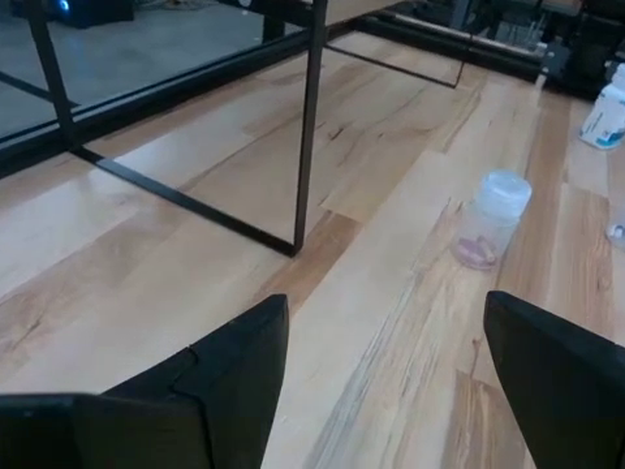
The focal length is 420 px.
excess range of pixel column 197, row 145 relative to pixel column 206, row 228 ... 81mm
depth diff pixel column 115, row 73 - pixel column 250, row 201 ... 2157mm
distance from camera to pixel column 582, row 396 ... 64mm
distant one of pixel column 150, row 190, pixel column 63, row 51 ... Pixel column 63, row 51
